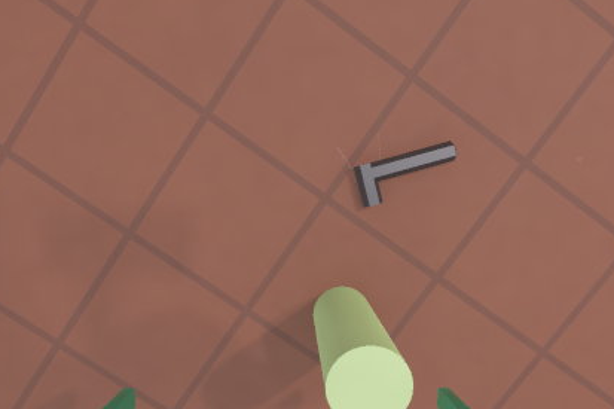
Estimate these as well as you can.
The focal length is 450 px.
### wrist view, how much up or down to line the jaws with the cylinder located at (x=359, y=360)? Use a full sentence.
The up/down offset of the cylinder located at (x=359, y=360) from the tool axis, in the end effector's frame, is 14 mm up.

### Please say if the cylinder located at (x=359, y=360) is on the left or right of the tool. Use a full sentence.
The side of the gripper that the cylinder located at (x=359, y=360) is on is the right.

### How far is it from the fingertips to the hex key located at (x=399, y=167)? Use a full sentence.
The Euclidean distance from the gripper fingertips to the hex key located at (x=399, y=167) is 99 mm.

### Tell me if the spot at pixel (x=6, y=49) is further right than the fingers. True or false?
false

### How far forward until the jaws are level with the spot at pixel (x=6, y=49)? Use a full sentence.
The forward offset of the spot at pixel (x=6, y=49) from the gripper's fingertips along the approach axis is 67 mm.

